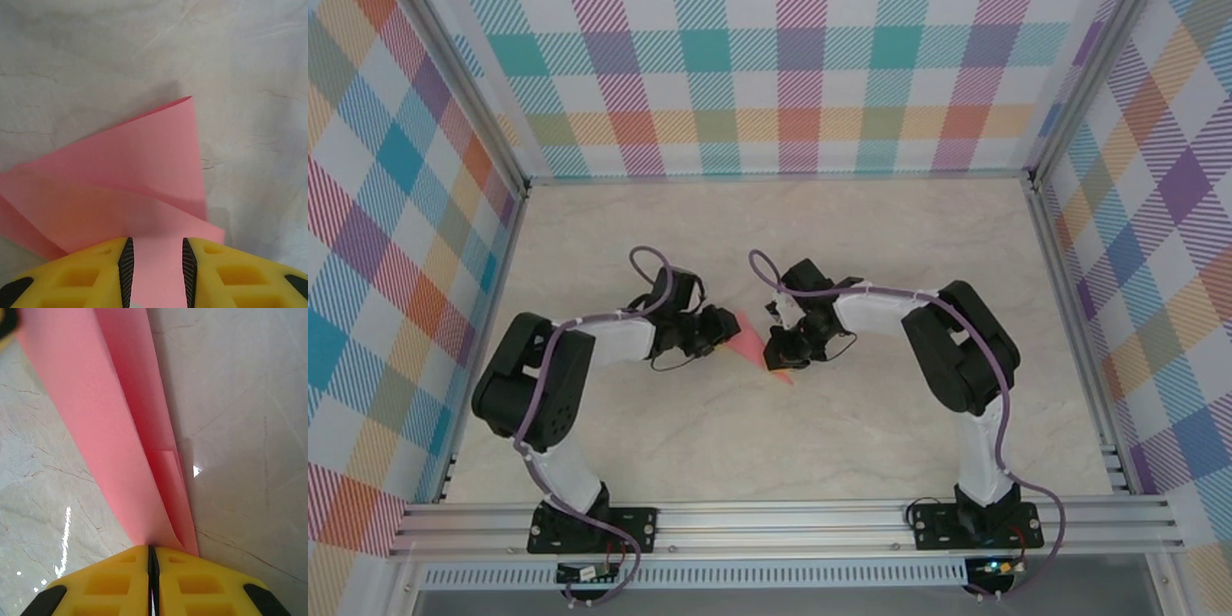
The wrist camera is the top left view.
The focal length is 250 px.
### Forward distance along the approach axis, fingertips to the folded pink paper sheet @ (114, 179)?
1.1 cm

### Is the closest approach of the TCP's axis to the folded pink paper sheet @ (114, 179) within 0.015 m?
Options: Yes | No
No

